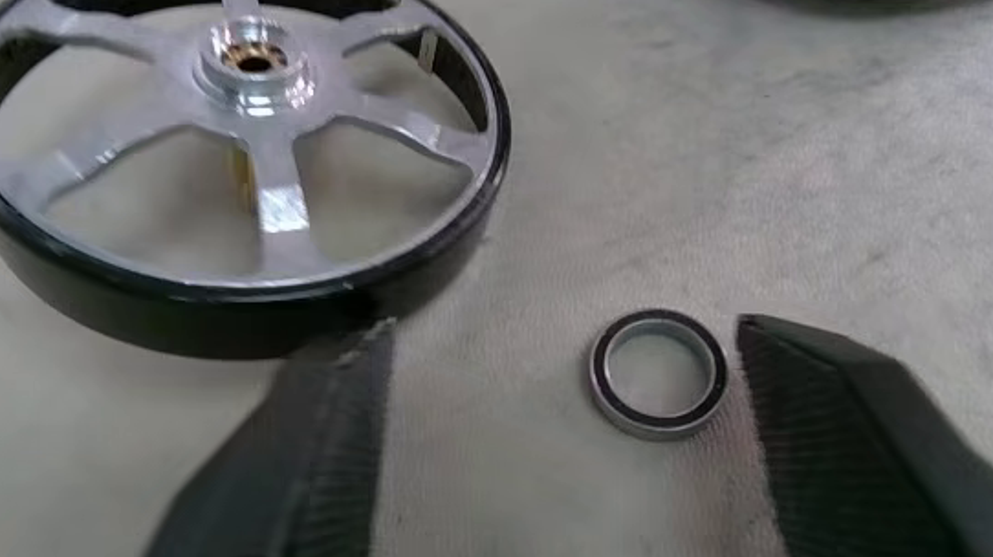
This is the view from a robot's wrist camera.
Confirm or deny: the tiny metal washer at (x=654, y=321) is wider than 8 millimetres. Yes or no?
yes
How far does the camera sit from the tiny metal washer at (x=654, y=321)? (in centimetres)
approx. 11.6 centimetres
